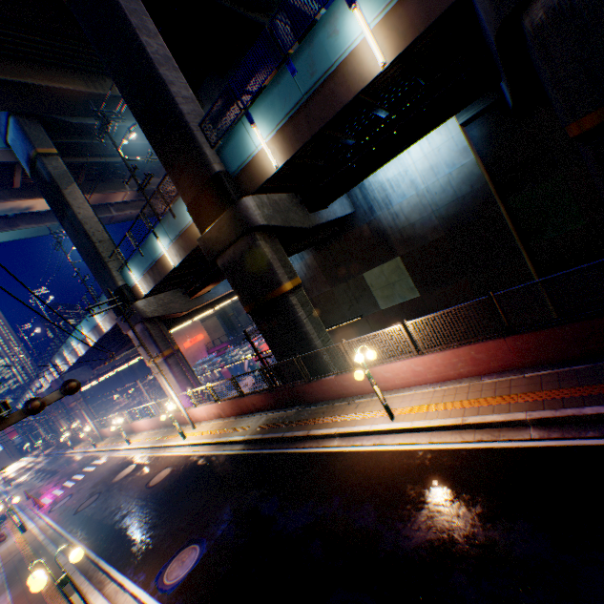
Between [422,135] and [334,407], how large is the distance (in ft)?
40.5

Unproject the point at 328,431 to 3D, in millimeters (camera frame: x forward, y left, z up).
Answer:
(10446, -915, -4443)

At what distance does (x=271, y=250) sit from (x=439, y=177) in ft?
35.3

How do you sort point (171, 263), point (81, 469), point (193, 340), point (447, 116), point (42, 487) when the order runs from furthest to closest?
point (193, 340) → point (42, 487) → point (81, 469) → point (171, 263) → point (447, 116)

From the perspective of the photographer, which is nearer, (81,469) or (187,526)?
(187,526)

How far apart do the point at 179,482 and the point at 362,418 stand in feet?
29.9

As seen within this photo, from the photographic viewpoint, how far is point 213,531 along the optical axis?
9068 millimetres

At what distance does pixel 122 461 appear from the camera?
2184 centimetres

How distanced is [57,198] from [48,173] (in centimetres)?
176

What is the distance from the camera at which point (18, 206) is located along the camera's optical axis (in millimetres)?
27878

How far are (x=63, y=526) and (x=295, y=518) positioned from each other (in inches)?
632

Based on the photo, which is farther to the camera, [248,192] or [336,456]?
[248,192]

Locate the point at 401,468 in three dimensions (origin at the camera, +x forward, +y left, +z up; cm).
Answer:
(749, -244, -410)

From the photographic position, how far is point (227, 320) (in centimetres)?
6740

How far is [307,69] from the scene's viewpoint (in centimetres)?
1043

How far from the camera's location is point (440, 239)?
18.4m

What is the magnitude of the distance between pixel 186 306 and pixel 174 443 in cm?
1046

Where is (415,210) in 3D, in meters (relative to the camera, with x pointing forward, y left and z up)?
(18.55, -6.92, 5.57)

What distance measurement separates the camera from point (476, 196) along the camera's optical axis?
16620mm

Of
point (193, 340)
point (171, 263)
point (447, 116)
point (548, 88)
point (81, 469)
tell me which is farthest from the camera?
point (193, 340)

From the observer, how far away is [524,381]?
7741 millimetres

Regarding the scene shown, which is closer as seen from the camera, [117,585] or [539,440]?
[539,440]

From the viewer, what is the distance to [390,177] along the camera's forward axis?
1861 cm
